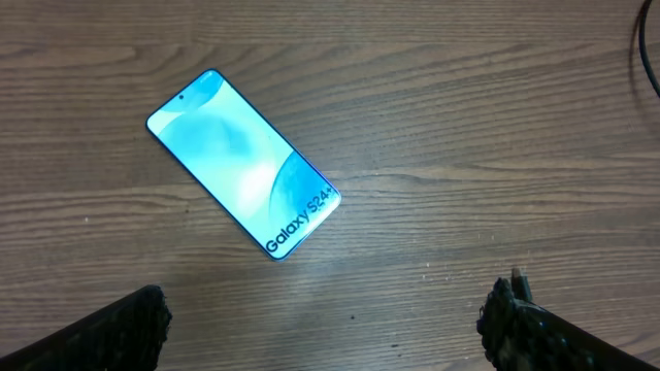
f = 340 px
Q1. Has the phone near (x=242, y=165) got more than 50 cm of space between it and the camera? (yes/no)
A1. no

Q2. Distance of the surface at (x=254, y=188) from the lens, in cm? No need to be exact.
A2. approximately 26 cm

Q3. From where this photo was taken, how far away is the surface at (x=290, y=175), in cm? No need to be exact.
A3. approximately 27 cm

Q4. Out of the surface at (x=635, y=40) and the surface at (x=235, y=57), which one is the farther away?
A4. the surface at (x=635, y=40)

Q5. What is the distance between the camera and the surface at (x=154, y=246), in cm? No need to be exact.
A5. approximately 26 cm

Q6. Judge whether the surface at (x=343, y=223) lies more than 54 cm away from the camera. (yes/no)
A6. no

Q7. distance camera the surface at (x=40, y=103)
Use cm. No need to be exact.
A7. approximately 27 cm

